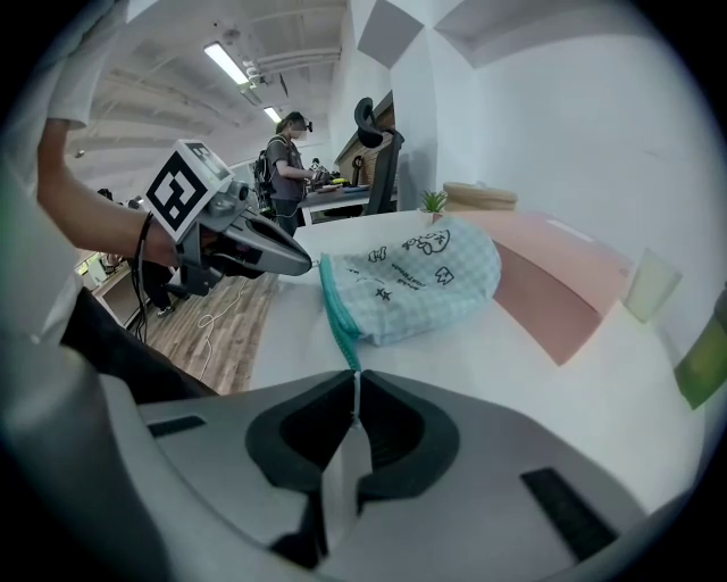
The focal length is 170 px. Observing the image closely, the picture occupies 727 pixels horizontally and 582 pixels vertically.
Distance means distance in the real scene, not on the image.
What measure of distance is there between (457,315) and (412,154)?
0.809 metres

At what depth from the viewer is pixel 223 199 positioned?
5.52 inches

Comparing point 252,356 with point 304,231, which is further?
point 252,356

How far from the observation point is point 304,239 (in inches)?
14.84

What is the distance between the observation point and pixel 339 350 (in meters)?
0.138

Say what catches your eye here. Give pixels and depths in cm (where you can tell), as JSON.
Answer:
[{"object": "person", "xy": [284, 147]}, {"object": "teal zipper", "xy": [334, 314], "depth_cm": 14.3}]

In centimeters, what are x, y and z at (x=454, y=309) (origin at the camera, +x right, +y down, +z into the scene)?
(8.0, 1.9, 13.7)

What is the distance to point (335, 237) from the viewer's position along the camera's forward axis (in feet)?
1.202

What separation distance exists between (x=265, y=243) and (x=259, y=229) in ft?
0.165

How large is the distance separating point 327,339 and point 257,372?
6.8cm

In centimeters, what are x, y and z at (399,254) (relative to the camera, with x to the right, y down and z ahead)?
(4.0, -3.6, 17.6)

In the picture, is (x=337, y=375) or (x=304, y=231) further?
(x=304, y=231)

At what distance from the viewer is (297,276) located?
0.242 metres

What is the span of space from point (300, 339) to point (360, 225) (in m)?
0.346

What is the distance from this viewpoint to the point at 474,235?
0.423 feet

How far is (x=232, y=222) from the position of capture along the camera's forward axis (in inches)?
5.80

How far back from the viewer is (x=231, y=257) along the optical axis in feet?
0.500

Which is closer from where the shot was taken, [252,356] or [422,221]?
[422,221]
